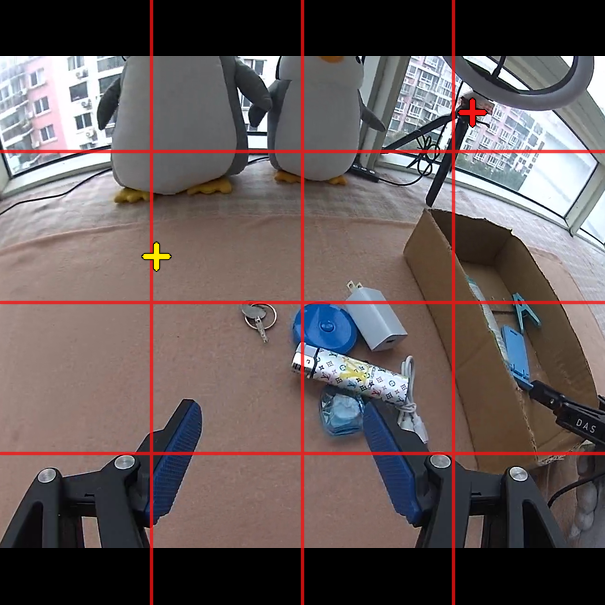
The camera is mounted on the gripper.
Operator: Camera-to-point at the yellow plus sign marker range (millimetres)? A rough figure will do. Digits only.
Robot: 246
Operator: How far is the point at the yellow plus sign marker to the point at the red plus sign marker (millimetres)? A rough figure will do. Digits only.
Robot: 505
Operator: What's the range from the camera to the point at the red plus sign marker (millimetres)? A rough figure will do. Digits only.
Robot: 338
